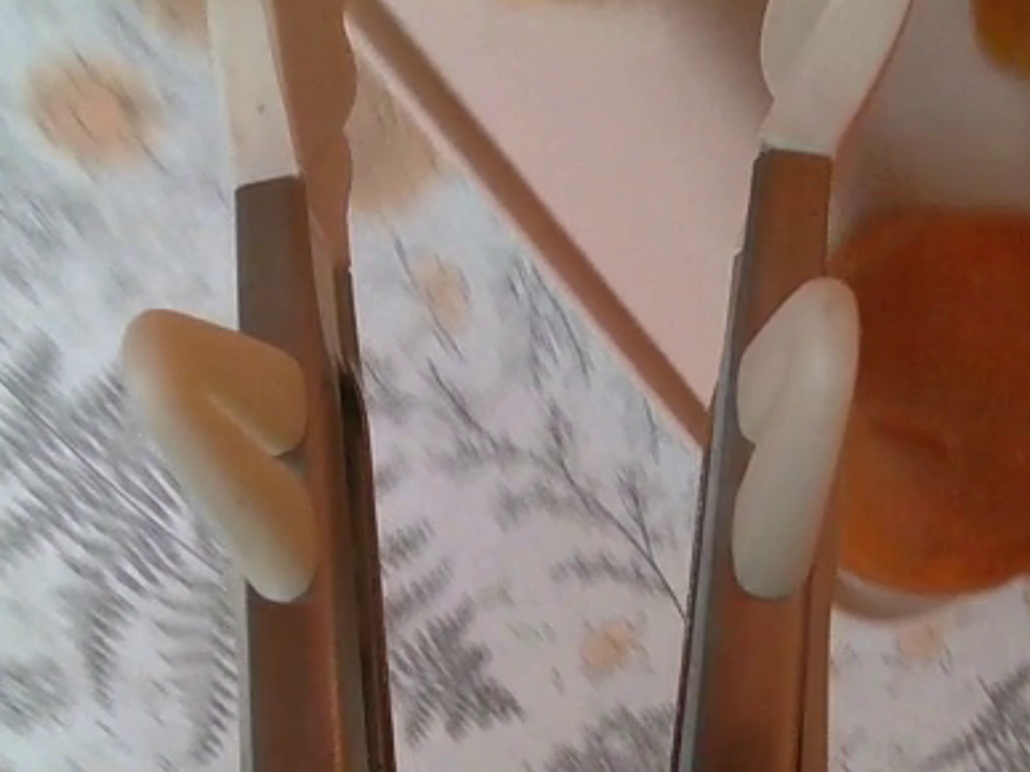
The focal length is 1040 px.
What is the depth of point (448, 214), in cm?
23.4
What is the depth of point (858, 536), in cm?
23.9
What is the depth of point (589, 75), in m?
0.22
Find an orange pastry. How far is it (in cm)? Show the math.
Position in the image: (1007, 387)
Endpoints: (994, 210), (1001, 580)
Size in the image = √((1001 - 994)² + (580 - 210)²) = 370 px
Physical size ≈ 8.3 cm
Depth = focal length · physical size / size in the image = 1040 · 8.3 / 370 = 23.3 cm
